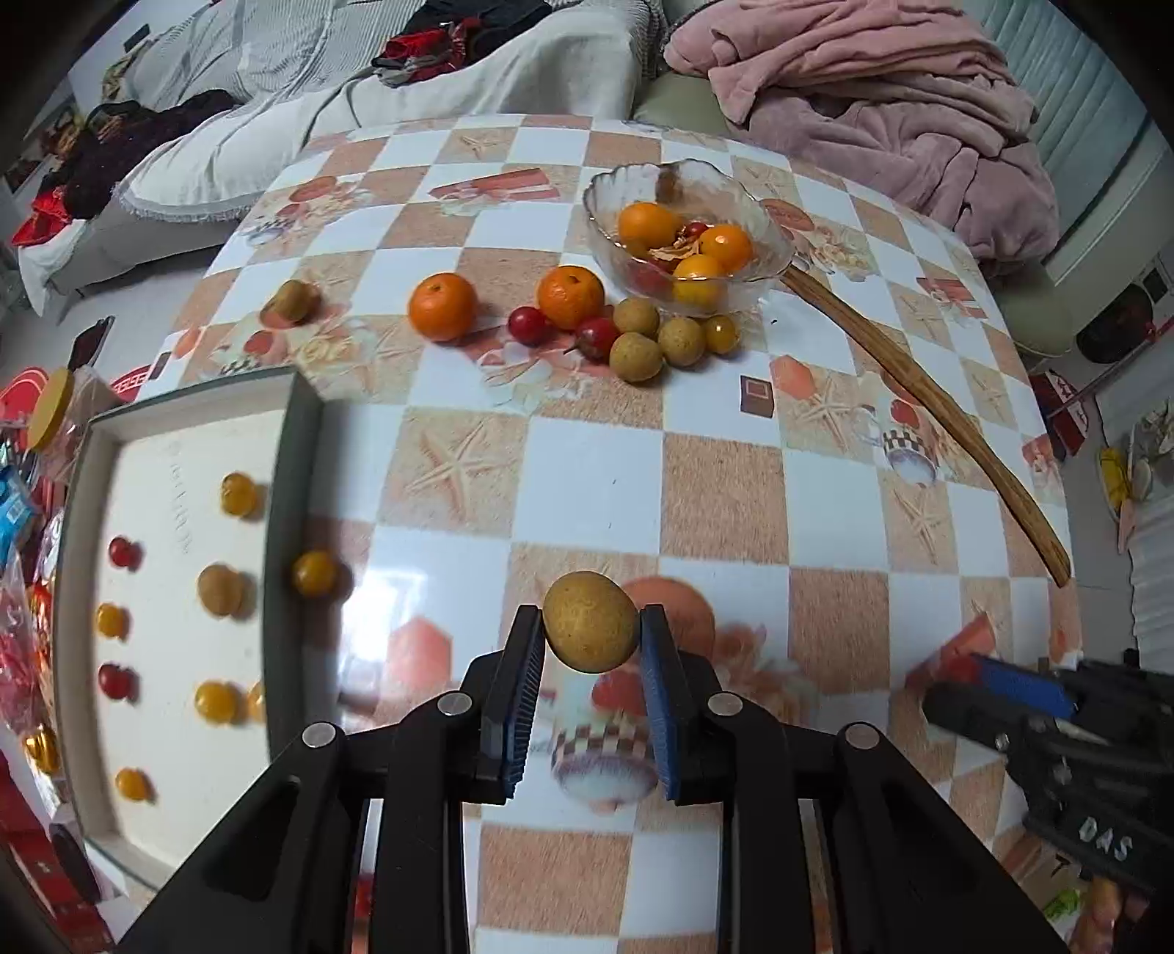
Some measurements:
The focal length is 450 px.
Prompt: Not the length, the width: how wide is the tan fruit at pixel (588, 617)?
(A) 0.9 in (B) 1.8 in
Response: A

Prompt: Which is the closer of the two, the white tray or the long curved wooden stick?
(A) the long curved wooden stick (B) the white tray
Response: B

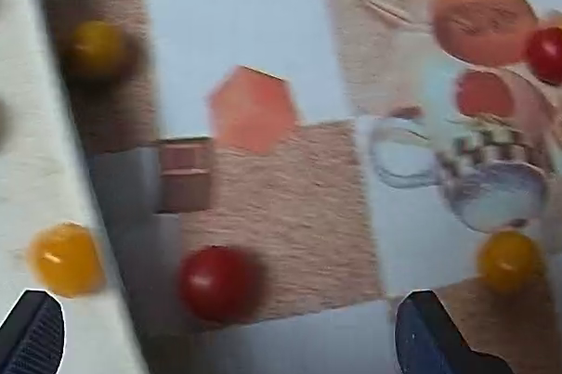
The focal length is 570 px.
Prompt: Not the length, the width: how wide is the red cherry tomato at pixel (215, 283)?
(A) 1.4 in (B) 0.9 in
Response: B

